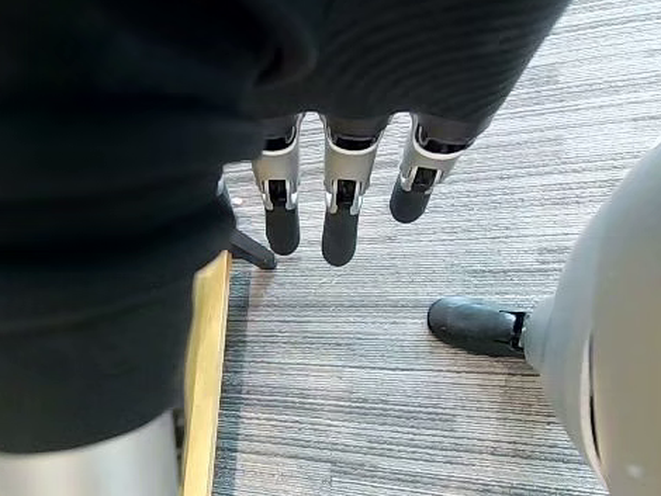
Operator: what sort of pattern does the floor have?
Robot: it has thin, streaky lines in light and dark grey.
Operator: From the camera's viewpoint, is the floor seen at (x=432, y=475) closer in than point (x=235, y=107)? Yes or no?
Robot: No.
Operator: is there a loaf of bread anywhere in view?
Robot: no, there's no bread in view.
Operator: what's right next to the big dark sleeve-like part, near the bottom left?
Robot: a yellowish wood-coloured edge
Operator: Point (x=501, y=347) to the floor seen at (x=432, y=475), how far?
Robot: Approx. 171 mm.
